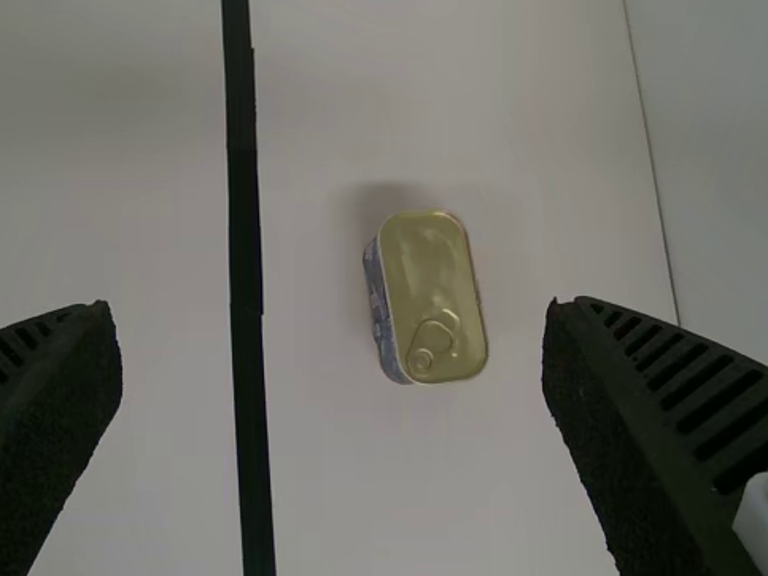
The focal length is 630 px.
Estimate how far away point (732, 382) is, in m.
0.083
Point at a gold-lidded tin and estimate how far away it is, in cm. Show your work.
Pixel: (418, 266)
Edge pixels: (409, 211), (437, 382)
Span in the image = √((437 - 409)² + (382 - 211)²) = 173 px
Actual span ≈ 9.9 cm
Distance from the camera = focal length × actual span / span in the image = 630 × 9.9 / 173 = 36.1 cm
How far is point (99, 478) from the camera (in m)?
0.334
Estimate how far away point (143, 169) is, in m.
0.376
